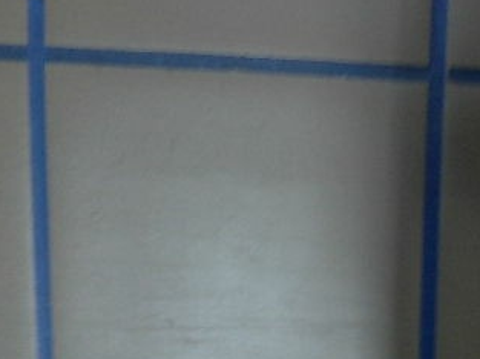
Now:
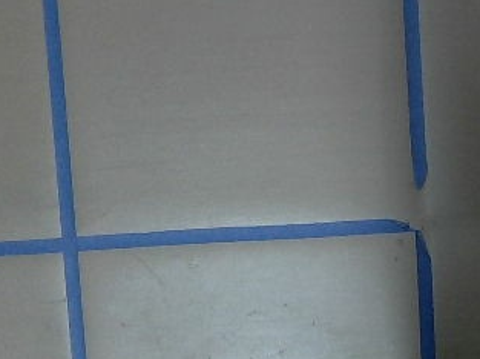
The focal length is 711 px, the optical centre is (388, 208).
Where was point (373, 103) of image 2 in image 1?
[382, 318]
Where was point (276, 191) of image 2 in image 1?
out of view
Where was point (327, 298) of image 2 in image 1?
out of view
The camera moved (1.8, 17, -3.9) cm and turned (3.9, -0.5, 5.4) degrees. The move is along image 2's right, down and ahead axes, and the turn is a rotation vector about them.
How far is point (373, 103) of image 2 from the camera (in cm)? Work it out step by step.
Match in image 1: (382, 318)
Lens distortion: small
Corrected for the turn = (382, 318) rotated by (-3.9, 0.5, -5.4) degrees = (401, 368)
Shift in y = 368 − 103 = 265 px
Pixels from centre = 368 − 208 = 160 px
Depth = (focal length × move down − pixels from centre × move ahead) ÷ shift = (711 × 17 − 160 × (-3.9)) ÷ 265 = (12087 − (-624)) ÷ 265 = 12711 ÷ 265 = 48.0 cm
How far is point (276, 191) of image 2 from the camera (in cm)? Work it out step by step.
Match in image 1: out of view, so can't triangulate
Estimated depth ≈ 48.3 cm
